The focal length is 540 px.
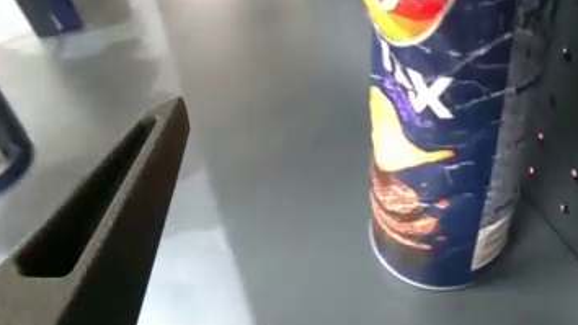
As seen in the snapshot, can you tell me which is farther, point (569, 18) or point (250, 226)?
point (250, 226)

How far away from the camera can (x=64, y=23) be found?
0.423 metres

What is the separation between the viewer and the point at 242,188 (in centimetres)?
30.2

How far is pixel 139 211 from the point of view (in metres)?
0.100

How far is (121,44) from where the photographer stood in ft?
1.333

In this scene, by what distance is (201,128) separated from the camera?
13.28 inches

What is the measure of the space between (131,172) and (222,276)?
0.178 meters

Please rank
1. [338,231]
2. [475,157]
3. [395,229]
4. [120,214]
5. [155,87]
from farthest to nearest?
[155,87] → [338,231] → [395,229] → [475,157] → [120,214]

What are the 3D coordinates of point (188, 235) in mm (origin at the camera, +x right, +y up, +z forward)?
(-51, -38, 289)

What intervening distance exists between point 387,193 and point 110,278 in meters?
0.138

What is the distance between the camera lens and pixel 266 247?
27.5 centimetres

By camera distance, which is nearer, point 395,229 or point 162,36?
point 395,229

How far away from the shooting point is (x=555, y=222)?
0.812ft

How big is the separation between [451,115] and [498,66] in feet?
0.070

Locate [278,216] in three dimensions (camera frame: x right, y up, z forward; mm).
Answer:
(-5, -28, 285)

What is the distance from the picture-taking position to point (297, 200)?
11.40 inches

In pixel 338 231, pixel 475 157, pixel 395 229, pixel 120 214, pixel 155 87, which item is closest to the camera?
pixel 120 214

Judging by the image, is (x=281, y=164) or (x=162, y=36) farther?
(x=162, y=36)

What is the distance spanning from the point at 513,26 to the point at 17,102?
0.348 meters

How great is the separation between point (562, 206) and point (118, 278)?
213mm

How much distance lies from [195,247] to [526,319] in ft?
0.537

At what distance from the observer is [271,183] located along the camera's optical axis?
0.985 feet

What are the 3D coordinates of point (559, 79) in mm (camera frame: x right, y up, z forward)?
(112, 34, 208)
